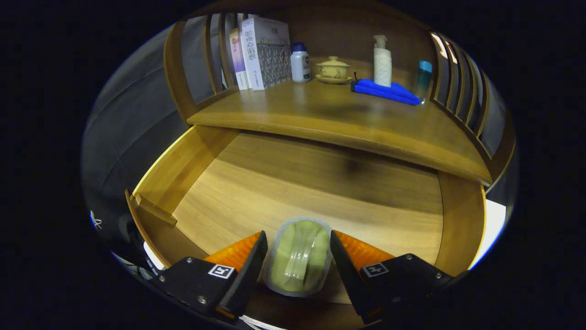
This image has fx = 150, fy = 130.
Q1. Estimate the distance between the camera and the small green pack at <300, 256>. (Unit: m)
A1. The small green pack at <300, 256> appears at a camera distance of 0.120 metres.

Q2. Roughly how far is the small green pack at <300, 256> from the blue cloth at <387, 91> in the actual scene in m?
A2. The direct distance between the small green pack at <300, 256> and the blue cloth at <387, 91> works out to 0.325 metres.

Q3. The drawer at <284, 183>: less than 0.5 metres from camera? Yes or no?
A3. Yes

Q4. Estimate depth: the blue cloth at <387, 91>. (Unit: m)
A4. From the lens, the blue cloth at <387, 91> is about 0.207 metres away.

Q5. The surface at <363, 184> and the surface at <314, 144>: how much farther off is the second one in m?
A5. Depth-wise, the surface at <314, 144> exceeds the surface at <363, 184> by 0.078 metres.

